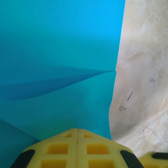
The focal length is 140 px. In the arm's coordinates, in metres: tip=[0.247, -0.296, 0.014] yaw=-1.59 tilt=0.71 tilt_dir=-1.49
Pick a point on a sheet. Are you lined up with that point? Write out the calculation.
Sheet: pixel (44, 45)
Where the gripper would land if it went straight down: (75, 133)
Gap right in the picture ~ -0.017 m
Gap up in the picture ~ 0.061 m
Picture right, in the arm's axes = (cos(yaw), sin(yaw)) = (cos(-1.59), sin(-1.59)) = (-0.019, -1.000)
Picture up, in the arm's axes = (-sin(yaw), cos(yaw)) = (1.000, -0.019)
Move = gap right * picture right + gap up * picture up = -0.017 * (-0.019, -1.000) + 0.061 * (1.000, -0.019) = (0.061, 0.016) m
Target = tip + move = (0.247, -0.296) + (0.061, 0.016) = (0.308, -0.280) m
Distance to move = sqrt(0.061**2 + 0.016**2) = 0.063 m
Lined up (within 0.02 m)? 0.063 >= 0.02, so no
